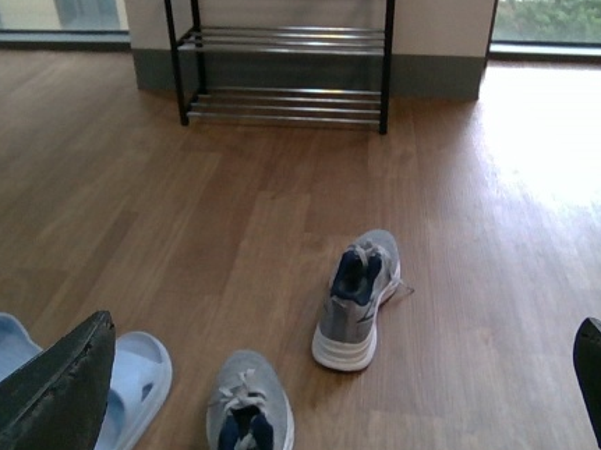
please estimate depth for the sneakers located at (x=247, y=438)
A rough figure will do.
0.56 m.

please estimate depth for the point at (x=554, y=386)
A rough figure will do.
0.72 m.

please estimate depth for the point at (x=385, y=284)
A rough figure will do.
0.79 m.

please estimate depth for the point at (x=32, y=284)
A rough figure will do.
0.90 m.

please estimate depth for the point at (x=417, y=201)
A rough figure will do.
1.07 m.

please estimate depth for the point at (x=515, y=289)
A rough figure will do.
0.87 m.

